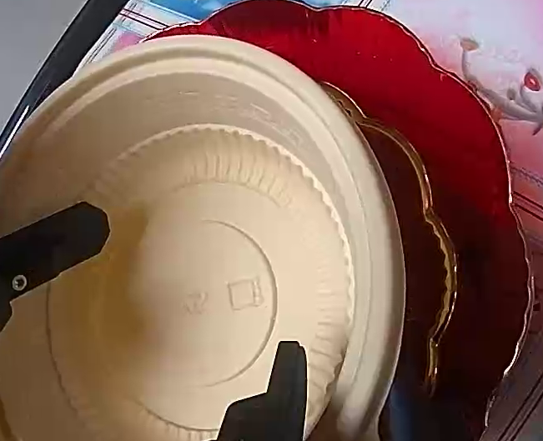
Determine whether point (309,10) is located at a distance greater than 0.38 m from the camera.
no

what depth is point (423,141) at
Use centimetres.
It's about 15.7 cm away.

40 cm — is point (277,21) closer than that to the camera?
yes

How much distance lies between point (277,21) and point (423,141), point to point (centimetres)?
7.5 cm

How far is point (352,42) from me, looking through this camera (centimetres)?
Maybe 17.2 cm.

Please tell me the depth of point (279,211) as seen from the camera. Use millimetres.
The depth is 160 mm.

